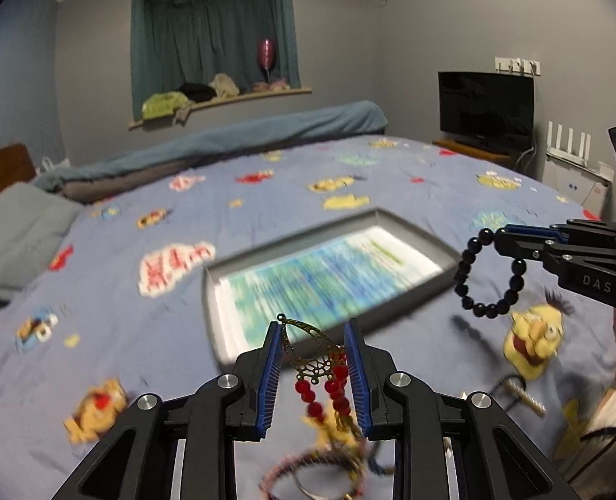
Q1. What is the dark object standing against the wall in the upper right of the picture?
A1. A flat-screen television or monitor.

Q2. What is the distance between the camera and the blue cartoon-print bedspread at (271, 200)?
A2. ~64.2 cm

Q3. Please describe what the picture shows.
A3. In a bedroom, a robotic gripper holds an ornament with red beads above a bed with a blue cartoon-print cover, on which a shallow grey tray rests, while a second gripper at the right holds a black beaded bracelet.

Q4. how far apart the blue cartoon-print bedspread at (271, 200) and the spot at (325, 172)
A4. ~23.8 cm

